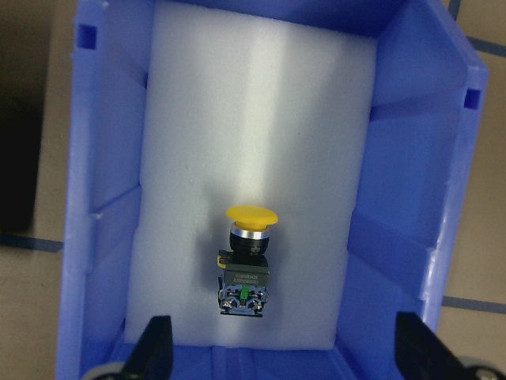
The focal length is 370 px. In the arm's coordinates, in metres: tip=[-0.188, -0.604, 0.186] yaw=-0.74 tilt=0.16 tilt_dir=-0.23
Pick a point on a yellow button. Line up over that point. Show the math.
Yellow button: pixel (249, 256)
Where the gripper would land: (250, 264)
Offset right in the picture ≈ 0.000 m
Offset up in the picture ≈ 0.004 m
Picture right, in the arm's axes = (cos(yaw), sin(yaw)) = (cos(-0.74), sin(-0.74)) = (0.738, -0.674)
Picture up, in the arm's axes = (-sin(yaw), cos(yaw)) = (0.674, 0.738)
Move = offset right × picture right + offset up × picture up = 0.000 × (0.738, -0.674) + 0.004 × (0.674, 0.738) = (0.003, 0.003) m
New position = tip + move = (-0.188, -0.604) + (0.003, 0.003) = (-0.185, -0.601) m
Distance to move = √(0.003² + 0.003²) = 0.004 m
Lined up to begin with (within 0.02 m)? 0.004 < 0.02, so yes
